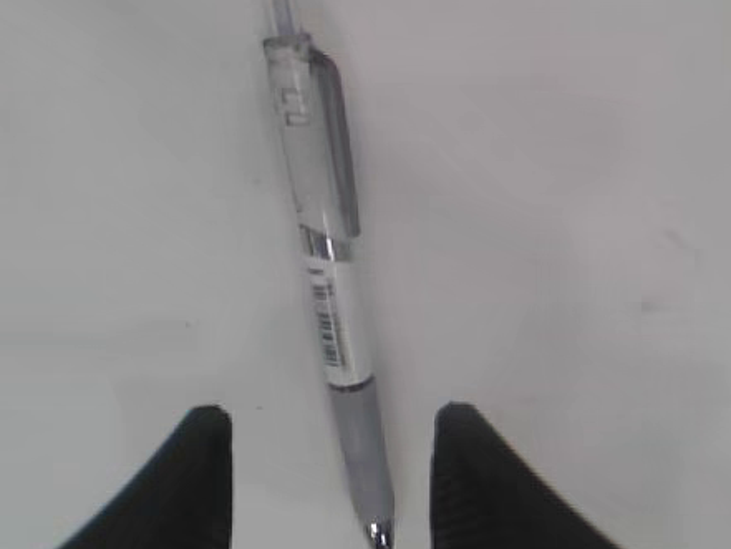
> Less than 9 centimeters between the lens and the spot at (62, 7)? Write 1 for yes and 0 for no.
0
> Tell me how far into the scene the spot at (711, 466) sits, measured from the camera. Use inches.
9.3 inches
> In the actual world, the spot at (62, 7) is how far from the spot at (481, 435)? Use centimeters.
12.4 centimeters
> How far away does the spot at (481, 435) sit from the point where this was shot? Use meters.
0.108 meters
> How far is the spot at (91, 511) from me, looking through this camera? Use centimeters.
20.3 centimeters
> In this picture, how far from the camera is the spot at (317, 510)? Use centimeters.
21.6 centimeters
